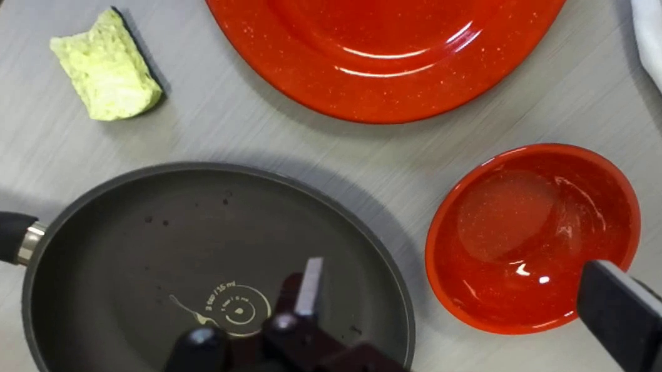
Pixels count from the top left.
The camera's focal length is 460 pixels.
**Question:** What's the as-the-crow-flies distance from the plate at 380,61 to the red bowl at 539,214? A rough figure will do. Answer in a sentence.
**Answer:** The 3D distance between the plate at 380,61 and the red bowl at 539,214 comes to 19 centimetres.

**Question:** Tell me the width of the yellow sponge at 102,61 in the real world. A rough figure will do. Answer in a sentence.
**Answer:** To grasp the yellow sponge at 102,61, the gripper must open about 5 centimetres.

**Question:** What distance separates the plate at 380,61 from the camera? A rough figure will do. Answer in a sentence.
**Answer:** The distance from the camera to the plate at 380,61 comes out to 34 centimetres.

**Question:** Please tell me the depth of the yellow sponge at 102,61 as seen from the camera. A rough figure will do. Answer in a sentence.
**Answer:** From the lens, the yellow sponge at 102,61 is about 32 centimetres away.

